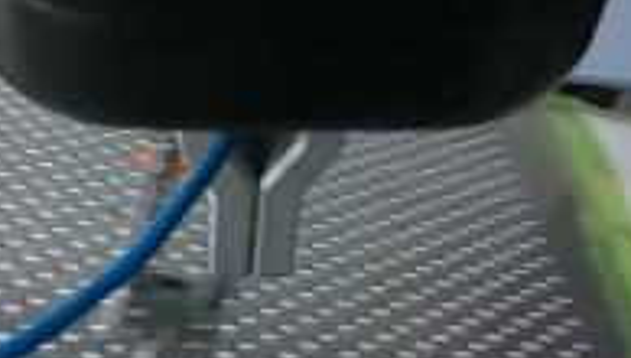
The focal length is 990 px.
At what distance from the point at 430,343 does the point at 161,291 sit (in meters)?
0.258

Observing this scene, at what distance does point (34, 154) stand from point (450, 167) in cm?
28.3

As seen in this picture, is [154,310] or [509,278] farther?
[509,278]

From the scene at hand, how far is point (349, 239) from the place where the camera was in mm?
566

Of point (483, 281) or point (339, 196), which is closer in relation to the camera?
point (483, 281)

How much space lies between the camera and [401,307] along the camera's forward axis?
1.710 ft

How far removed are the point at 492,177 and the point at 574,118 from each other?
0.550 feet

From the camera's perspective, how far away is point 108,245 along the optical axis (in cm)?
49.1

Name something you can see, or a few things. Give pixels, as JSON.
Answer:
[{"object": "blue cable", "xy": [17, 343]}]

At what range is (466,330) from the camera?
521 mm

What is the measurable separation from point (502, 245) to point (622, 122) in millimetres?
298

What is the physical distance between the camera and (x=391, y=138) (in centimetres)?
69.6

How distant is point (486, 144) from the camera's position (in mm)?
734

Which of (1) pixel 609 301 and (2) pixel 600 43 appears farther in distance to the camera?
(2) pixel 600 43

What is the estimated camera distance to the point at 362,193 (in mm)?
616

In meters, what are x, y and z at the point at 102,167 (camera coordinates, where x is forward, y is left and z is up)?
(0.553, 0.121, 0.007)

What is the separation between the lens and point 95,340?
1.403 ft

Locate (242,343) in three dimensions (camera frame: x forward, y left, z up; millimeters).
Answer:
(457, 34, -76)
